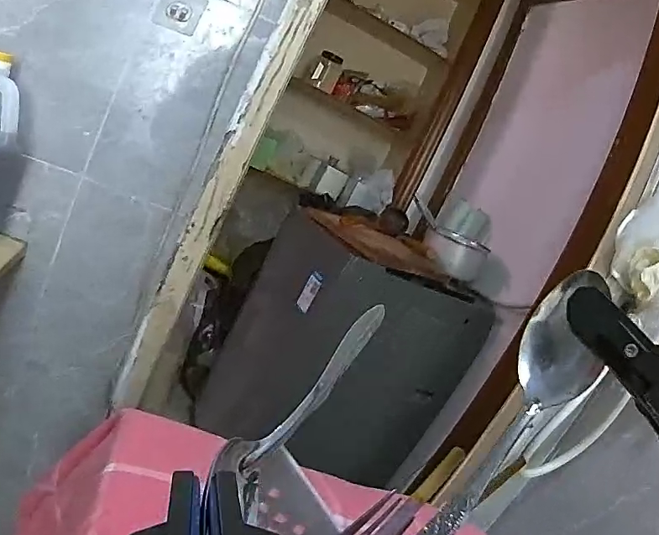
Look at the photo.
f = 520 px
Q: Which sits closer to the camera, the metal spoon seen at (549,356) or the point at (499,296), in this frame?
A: The metal spoon seen at (549,356).
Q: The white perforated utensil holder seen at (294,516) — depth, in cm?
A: 20.2 centimetres.
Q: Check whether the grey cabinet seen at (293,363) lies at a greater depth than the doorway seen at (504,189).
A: No.
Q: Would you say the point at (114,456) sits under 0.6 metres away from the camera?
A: Yes.
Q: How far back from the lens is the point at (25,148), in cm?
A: 60.3 centimetres.
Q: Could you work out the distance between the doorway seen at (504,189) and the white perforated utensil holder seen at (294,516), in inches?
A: 62.3 inches.
